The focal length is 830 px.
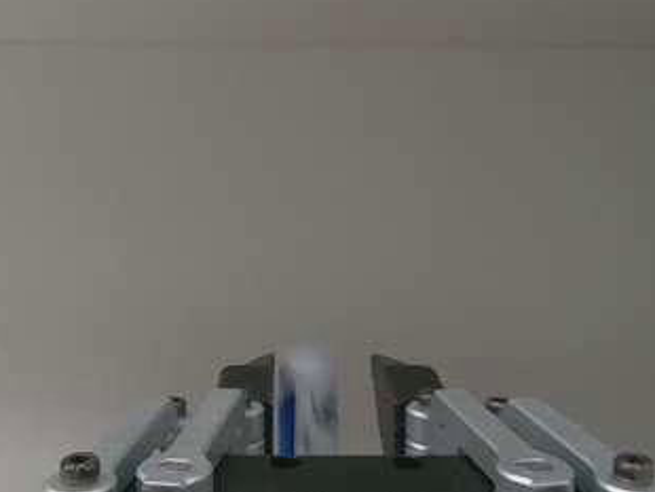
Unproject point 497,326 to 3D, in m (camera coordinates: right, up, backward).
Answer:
(0.076, -0.036, -0.380)

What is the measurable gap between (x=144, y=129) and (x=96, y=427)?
14.7cm

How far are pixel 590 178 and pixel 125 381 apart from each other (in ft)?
0.78

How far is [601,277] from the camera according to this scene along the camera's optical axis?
0.38m

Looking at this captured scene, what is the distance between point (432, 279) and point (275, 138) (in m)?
0.10

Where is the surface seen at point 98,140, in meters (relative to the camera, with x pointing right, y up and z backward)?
(-0.114, 0.053, -0.404)

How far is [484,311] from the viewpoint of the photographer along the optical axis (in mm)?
381

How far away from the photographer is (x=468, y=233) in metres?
0.38

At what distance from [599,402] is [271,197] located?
6.83 inches

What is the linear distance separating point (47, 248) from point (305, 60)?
0.517 feet

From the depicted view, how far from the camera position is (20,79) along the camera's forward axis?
0.41m

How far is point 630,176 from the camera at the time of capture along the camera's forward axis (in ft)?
1.23

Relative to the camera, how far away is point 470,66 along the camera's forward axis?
0.38 metres

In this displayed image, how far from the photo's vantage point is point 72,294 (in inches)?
15.88

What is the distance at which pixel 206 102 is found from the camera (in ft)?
1.30

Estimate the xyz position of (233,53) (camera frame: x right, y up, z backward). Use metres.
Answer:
(-0.046, 0.093, -0.395)

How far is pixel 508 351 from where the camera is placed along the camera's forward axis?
0.38 metres
